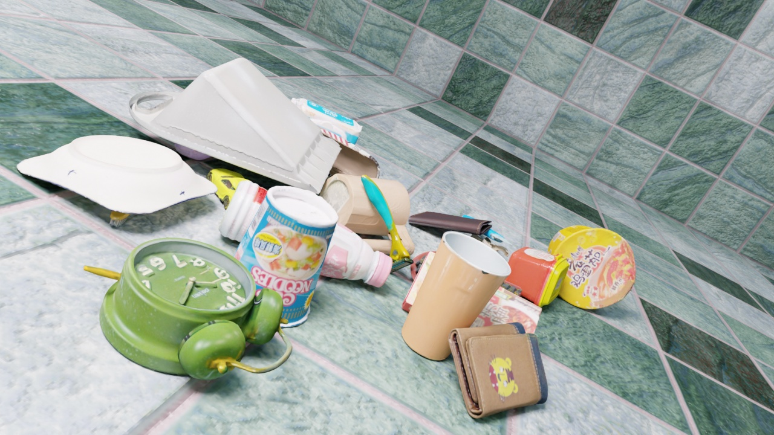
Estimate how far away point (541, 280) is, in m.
0.824
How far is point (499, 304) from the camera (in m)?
0.645
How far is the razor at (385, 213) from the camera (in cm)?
72.4
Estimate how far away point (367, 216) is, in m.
0.733
